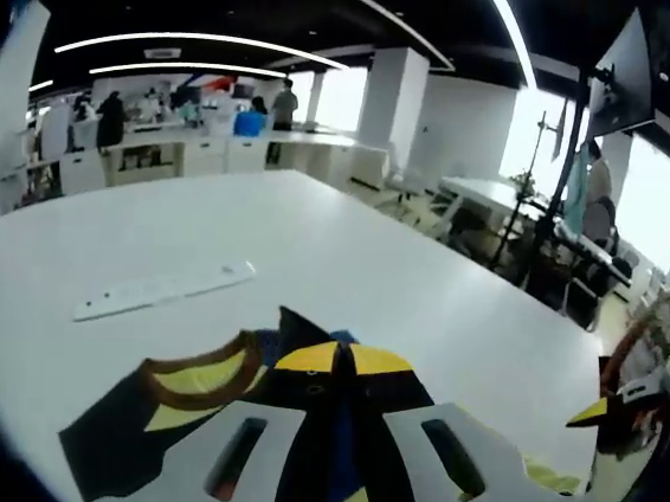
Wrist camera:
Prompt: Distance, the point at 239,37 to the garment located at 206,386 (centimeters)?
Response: That's roughly 519.2 centimeters.

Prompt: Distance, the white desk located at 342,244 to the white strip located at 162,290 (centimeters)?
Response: That's roughly 33.5 centimeters.

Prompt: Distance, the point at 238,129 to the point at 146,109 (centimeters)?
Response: That's roughly 384.9 centimeters.

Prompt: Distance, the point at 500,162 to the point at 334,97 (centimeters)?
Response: That's roughly 370.7 centimeters.

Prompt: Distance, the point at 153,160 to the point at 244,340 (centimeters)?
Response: That's roughly 463.7 centimeters.

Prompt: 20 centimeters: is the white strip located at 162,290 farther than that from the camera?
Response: yep

